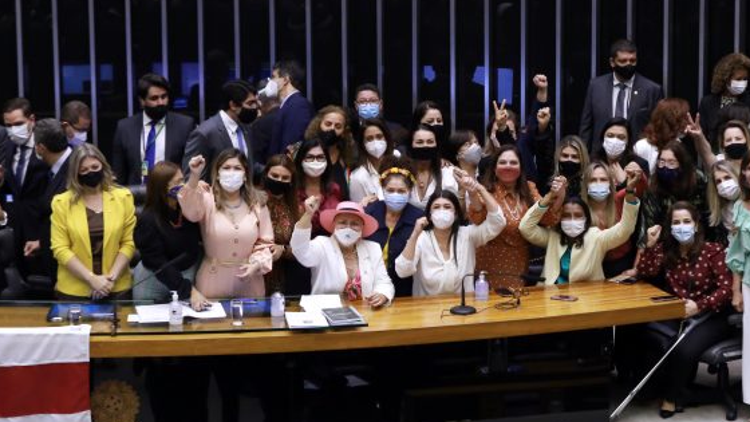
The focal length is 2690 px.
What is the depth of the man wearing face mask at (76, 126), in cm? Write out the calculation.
Edges: (74, 100), (74, 146)
True size across the line of sight: about 26.6 cm
Apparent size = 146 - 100 = 46 px
Distance from the camera = focal length * true size / apparent size = 2690 * 26.6 / 46 = 1555.5 cm
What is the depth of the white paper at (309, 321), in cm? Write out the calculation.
Edges: (285, 321), (327, 321)
True size across the line of sight: about 19.5 cm
Apparent size = 327 - 285 = 42 px
Distance from the camera = focal length * true size / apparent size = 2690 * 19.5 / 42 = 1248.9 cm
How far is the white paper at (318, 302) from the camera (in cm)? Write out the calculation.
Edges: (299, 303), (342, 302)
True size across the line of sight: about 21.2 cm
Apparent size = sqrt((342 - 299)^2 + (303 - 302)^2) = 43 px
Distance from the camera = focal length * true size / apparent size = 2690 * 21.2 / 43 = 1326.2 cm
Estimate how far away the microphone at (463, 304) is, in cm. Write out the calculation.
Edges: (464, 276), (467, 316)
True size across the line of sight: about 19.7 cm
Apparent size = sqrt((467 - 464)^2 + (316 - 276)^2) = 40 px
Distance from the camera = focal length * true size / apparent size = 2690 * 19.7 / 40 = 1324.8 cm
